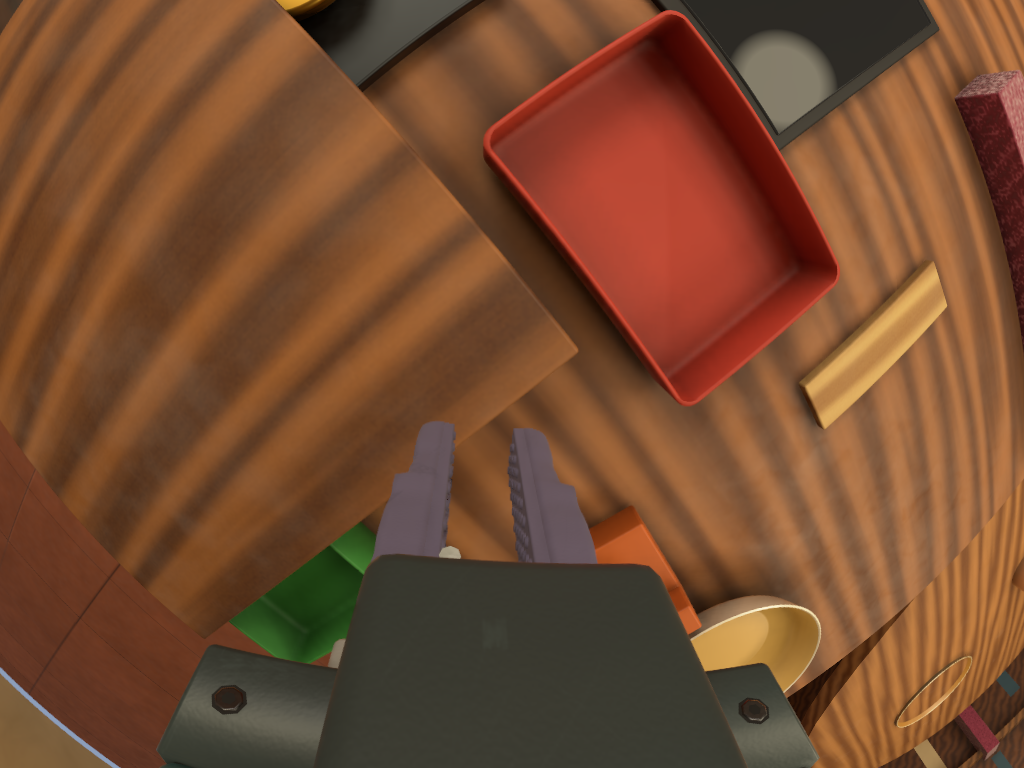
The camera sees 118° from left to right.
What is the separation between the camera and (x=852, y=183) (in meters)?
0.267

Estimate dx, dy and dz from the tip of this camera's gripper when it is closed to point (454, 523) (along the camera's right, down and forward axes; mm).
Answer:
(-29, 73, 161)

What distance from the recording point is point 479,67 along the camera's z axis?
0.237 metres

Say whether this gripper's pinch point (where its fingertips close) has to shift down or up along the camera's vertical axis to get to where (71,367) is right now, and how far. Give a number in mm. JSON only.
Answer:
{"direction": "up", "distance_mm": 32}

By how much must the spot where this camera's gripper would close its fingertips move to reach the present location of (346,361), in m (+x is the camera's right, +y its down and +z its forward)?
(-0.069, -0.032, 0.062)

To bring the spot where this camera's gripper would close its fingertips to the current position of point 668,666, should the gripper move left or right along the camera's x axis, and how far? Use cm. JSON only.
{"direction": "right", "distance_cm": 2.3}

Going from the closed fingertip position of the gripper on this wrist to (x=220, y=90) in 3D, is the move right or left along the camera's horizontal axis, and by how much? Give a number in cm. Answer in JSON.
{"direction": "left", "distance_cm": 13.0}

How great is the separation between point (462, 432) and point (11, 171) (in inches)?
13.10

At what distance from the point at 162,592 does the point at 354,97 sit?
0.341 meters

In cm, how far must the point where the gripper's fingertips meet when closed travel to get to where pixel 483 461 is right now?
14.9

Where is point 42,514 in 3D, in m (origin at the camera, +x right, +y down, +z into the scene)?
(-1.881, 0.523, 1.303)

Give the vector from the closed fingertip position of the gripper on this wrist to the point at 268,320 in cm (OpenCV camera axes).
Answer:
(-10.8, -5.2, 5.3)

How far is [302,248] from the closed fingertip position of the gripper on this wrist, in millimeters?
129

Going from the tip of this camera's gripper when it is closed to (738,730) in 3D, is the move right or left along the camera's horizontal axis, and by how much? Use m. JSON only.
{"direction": "right", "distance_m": 0.039}

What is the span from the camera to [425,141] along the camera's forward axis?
0.819 ft

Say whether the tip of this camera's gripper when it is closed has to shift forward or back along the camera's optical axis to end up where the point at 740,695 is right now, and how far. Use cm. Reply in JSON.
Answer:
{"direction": "back", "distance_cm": 11.3}

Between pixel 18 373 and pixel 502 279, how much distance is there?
1.075ft

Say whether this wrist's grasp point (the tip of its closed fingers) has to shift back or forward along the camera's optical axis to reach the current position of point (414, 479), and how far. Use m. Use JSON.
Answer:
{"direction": "back", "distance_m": 0.044}

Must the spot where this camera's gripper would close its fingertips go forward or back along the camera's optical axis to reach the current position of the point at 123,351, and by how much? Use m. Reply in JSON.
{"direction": "forward", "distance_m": 0.051}

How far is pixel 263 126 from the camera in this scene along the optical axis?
19.0cm
